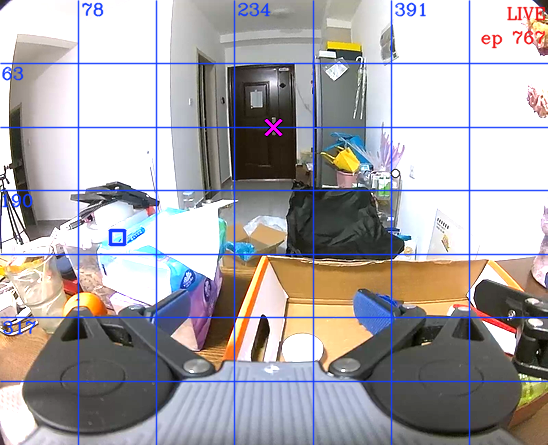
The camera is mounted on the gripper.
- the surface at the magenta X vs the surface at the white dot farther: the surface at the magenta X
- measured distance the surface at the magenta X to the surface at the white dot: 3.0 m
